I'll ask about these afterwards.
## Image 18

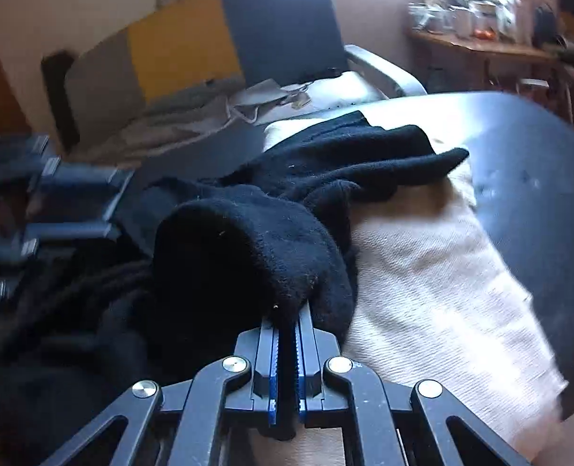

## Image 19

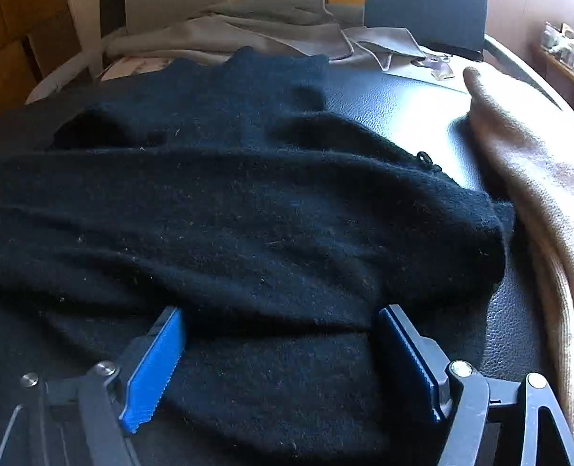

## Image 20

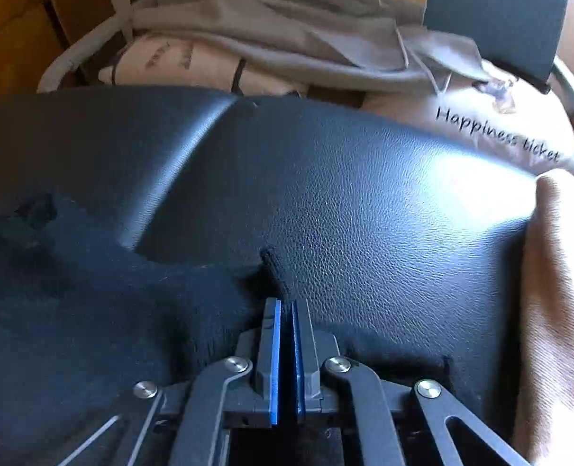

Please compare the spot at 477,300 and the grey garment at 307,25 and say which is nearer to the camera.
Of the spot at 477,300 and the grey garment at 307,25, the shallower in depth is the spot at 477,300.
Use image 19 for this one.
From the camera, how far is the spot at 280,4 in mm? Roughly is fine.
The depth of the spot at 280,4 is 578 millimeters.
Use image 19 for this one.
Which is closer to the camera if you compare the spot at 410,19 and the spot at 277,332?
Comparing the spot at 410,19 with the spot at 277,332, the nearer to the camera is the spot at 277,332.
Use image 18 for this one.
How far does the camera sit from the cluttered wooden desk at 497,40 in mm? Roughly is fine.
The camera sees the cluttered wooden desk at 497,40 at a depth of 894 millimeters.
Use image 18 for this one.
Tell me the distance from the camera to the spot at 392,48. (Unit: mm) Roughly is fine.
Measured from the camera, the spot at 392,48 is 1214 millimeters away.
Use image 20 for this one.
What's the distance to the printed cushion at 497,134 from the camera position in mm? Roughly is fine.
The printed cushion at 497,134 has a depth from the camera of 397 millimeters.
